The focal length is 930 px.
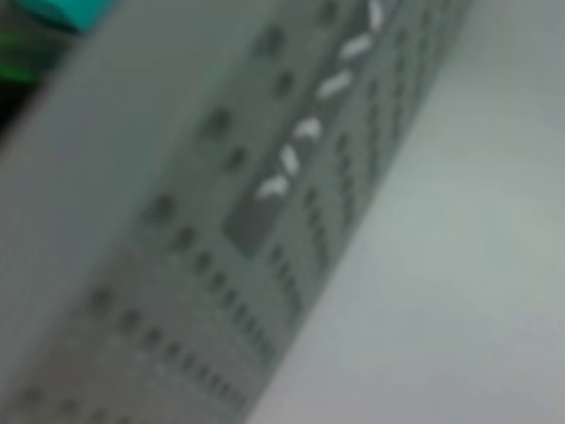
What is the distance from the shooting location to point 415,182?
0.224 metres

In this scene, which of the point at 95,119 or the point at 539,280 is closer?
the point at 95,119

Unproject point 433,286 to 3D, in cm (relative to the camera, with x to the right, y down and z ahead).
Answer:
(3.5, 1.7, 21.6)

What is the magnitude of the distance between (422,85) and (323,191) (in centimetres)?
5.5

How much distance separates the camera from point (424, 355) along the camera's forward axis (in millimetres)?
212

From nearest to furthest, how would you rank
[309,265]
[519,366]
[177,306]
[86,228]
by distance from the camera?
[86,228] → [177,306] → [309,265] → [519,366]

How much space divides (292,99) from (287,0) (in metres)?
0.020

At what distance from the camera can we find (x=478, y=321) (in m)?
0.213

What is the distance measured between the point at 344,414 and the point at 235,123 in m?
0.128

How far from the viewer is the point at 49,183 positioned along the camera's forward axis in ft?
0.203

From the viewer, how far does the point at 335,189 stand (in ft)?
0.523

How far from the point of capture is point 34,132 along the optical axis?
63mm

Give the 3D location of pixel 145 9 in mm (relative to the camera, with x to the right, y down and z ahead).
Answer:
(-10, -14, 66)

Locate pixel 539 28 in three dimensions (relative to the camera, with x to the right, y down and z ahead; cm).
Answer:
(6.5, -4.6, 23.2)

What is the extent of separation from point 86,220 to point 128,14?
1.5cm

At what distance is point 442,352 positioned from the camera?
21.2 centimetres

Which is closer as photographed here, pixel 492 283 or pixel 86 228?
pixel 86 228

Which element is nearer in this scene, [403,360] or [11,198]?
[11,198]

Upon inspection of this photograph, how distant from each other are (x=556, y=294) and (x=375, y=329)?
4.3cm

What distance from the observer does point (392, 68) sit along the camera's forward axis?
155 mm

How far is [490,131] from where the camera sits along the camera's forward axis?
8.89 inches

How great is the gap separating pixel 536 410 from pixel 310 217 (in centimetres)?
8.7

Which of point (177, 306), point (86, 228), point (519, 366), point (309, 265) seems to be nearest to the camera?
point (86, 228)
